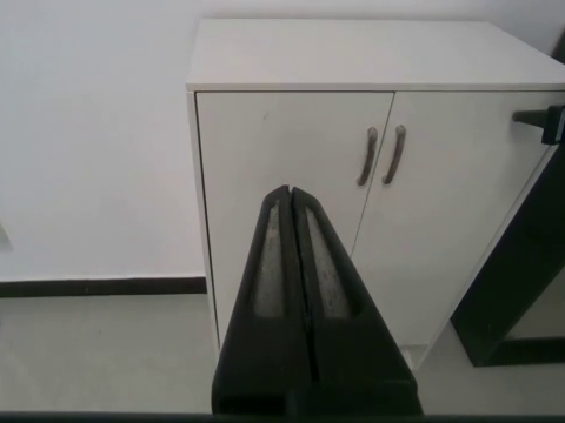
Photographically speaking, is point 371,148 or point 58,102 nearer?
point 371,148

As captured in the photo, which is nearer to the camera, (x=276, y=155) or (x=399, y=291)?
(x=276, y=155)

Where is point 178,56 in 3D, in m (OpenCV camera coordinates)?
(-0.215, -0.318, 0.785)

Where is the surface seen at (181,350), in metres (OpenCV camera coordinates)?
(-0.303, 0.419, 1.137)

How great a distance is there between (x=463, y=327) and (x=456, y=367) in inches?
4.76

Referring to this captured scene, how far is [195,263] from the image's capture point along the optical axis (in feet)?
3.935

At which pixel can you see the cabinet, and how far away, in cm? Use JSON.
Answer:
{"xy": [378, 59], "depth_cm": 61.2}

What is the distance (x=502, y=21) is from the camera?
0.834 metres

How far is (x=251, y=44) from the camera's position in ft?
2.091

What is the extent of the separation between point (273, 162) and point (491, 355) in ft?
3.032

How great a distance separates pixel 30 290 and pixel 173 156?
2.360 feet

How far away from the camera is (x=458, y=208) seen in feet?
2.370

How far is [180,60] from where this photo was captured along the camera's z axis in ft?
2.579

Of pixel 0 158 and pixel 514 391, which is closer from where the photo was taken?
pixel 0 158

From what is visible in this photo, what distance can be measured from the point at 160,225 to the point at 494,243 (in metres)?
0.822

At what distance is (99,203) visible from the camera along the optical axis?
3.306ft

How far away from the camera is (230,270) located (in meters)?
0.763

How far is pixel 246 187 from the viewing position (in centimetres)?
62.8
